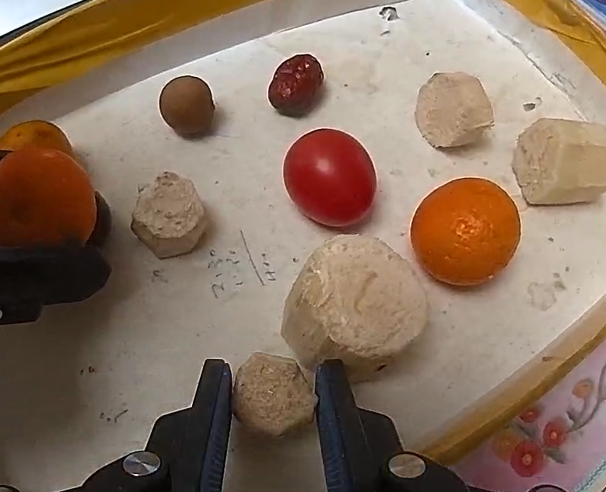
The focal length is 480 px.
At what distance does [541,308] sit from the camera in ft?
0.499

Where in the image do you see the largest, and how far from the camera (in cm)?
(352, 307), 12.0 cm

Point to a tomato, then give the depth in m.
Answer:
[329, 176], 0.147 m

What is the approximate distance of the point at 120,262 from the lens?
0.152 meters

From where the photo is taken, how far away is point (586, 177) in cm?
15.7

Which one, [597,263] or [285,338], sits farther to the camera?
[597,263]

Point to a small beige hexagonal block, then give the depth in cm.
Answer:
[274,396], 12.0 cm

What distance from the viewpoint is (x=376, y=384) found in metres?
0.138

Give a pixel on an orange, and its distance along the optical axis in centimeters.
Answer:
(34,198), 11.5 centimeters

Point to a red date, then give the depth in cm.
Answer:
[294,82], 17.8 cm

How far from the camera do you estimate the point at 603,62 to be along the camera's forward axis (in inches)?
7.07

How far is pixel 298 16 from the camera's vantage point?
0.211 m

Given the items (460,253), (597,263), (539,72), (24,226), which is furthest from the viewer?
(539,72)

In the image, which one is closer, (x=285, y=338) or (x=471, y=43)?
(x=285, y=338)

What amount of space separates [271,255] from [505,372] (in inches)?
3.38

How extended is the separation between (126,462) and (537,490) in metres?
0.073

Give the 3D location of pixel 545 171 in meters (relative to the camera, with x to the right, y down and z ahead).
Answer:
(0.091, -0.028, 0.161)

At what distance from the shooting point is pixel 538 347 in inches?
5.71

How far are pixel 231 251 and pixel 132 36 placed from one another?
10.1 cm

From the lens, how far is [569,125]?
15.5cm

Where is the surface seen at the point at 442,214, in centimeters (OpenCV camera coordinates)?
(4.2, -0.9, 14.0)

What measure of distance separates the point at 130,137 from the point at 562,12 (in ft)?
0.678

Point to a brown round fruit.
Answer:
[188, 105]
